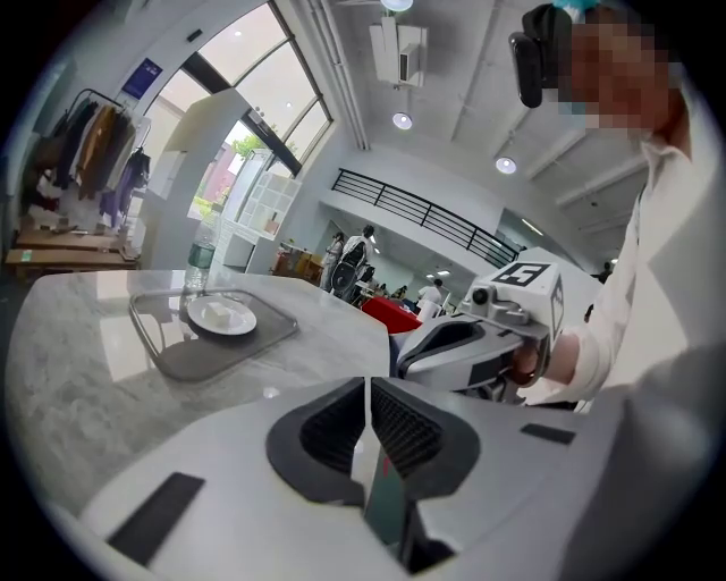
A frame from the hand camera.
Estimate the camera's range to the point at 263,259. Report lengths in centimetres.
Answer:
268.4
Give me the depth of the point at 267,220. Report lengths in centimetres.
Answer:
279.6
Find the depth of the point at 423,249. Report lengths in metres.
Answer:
5.066
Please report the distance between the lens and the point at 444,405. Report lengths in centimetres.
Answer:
6.8
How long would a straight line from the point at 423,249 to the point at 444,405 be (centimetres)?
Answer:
548.6
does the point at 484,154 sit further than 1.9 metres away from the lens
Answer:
Yep.
